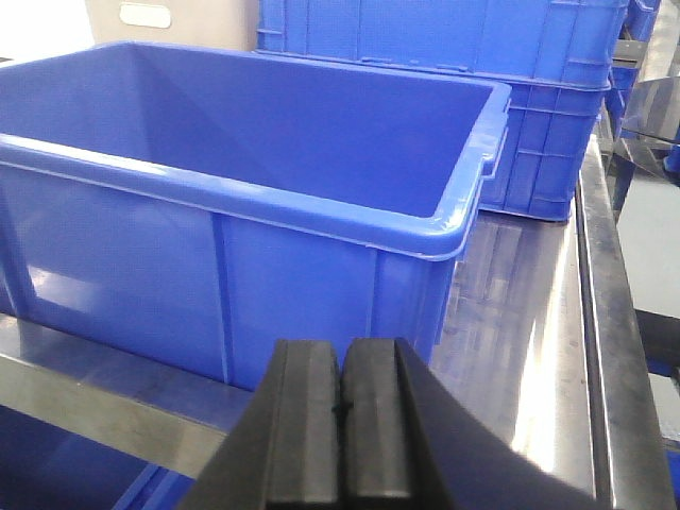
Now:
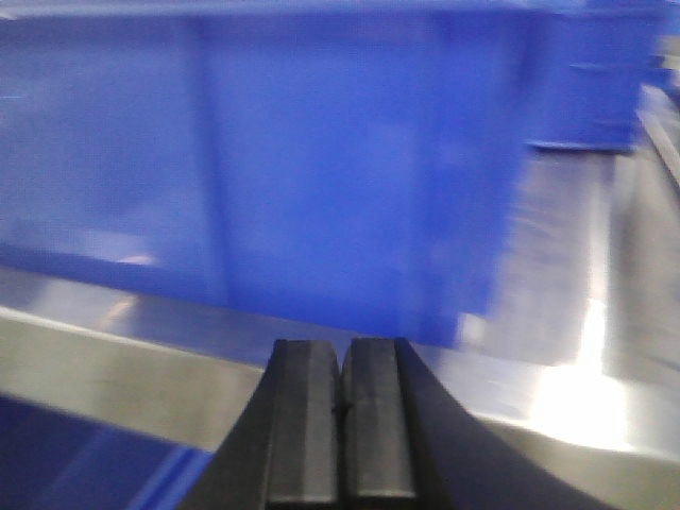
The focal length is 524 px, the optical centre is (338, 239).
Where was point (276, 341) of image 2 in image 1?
on the gripper
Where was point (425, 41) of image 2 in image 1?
[365, 251]
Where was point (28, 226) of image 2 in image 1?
[70, 299]
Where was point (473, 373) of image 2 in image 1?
hidden
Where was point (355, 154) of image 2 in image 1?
[317, 301]
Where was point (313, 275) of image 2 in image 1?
hidden
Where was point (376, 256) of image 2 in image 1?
hidden
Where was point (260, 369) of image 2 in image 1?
hidden
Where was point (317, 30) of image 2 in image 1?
[296, 231]
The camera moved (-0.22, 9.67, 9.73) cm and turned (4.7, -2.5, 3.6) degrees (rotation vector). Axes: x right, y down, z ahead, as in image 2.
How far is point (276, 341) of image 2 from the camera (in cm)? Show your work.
In image 1: it moves with the camera, so can't triangulate
Estimated depth ≈ 11.6 cm
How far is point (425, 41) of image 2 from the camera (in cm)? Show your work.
In image 1: (365, 251)
Lens distortion: small
Corrected for the turn = (365, 251) rotated by (-4.7, 2.5, -3.6) degrees = (390, 292)
Parallax in y = 292 - 41 = 251 px
Pixels from centre = 292 - 239 = 53 px
Depth = (focal length × move down - pixels from centre × move ahead) / parallax = (524 × 9.67 - 53 × 9.73) / 251 = (5067.08 - 515.69) / 251 = 4551.39 / 251 = 18.1 cm
